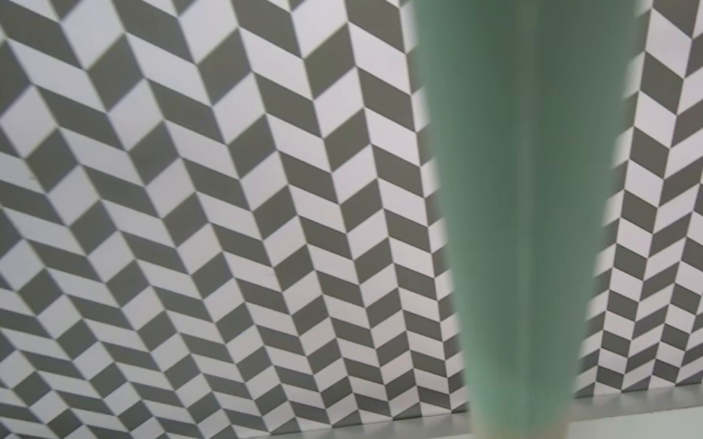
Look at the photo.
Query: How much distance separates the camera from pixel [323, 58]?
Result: 24.4 cm
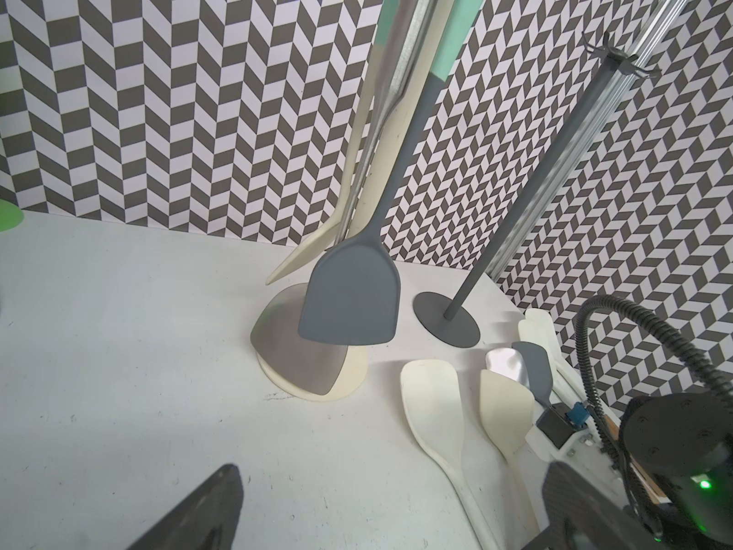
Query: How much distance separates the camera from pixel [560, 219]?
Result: 75.2 cm
